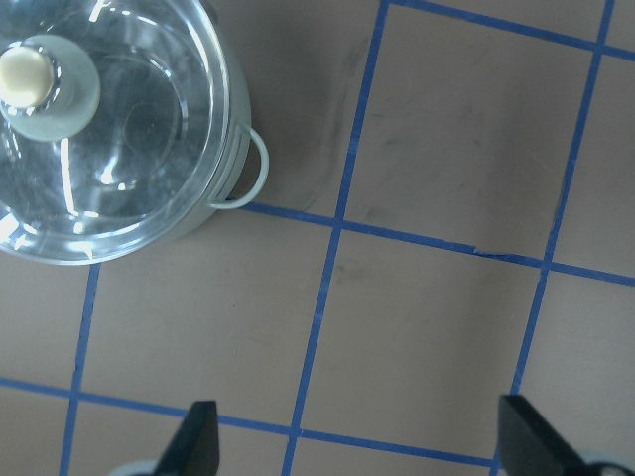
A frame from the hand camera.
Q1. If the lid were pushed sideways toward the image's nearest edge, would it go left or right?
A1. left

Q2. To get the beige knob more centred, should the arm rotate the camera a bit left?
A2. yes

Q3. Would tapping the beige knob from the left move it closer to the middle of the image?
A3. yes

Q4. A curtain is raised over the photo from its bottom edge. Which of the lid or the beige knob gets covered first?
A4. the lid

